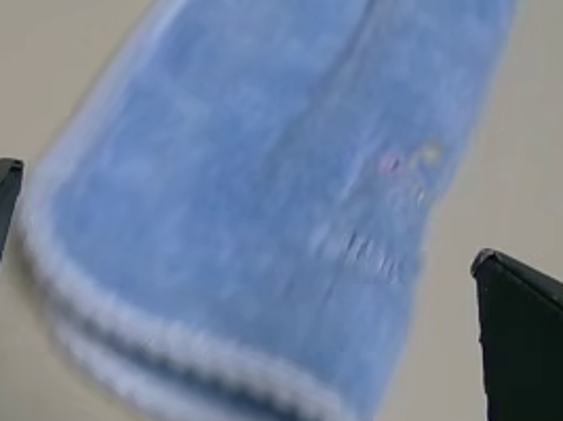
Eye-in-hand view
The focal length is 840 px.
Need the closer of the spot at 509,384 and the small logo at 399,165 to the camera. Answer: The spot at 509,384
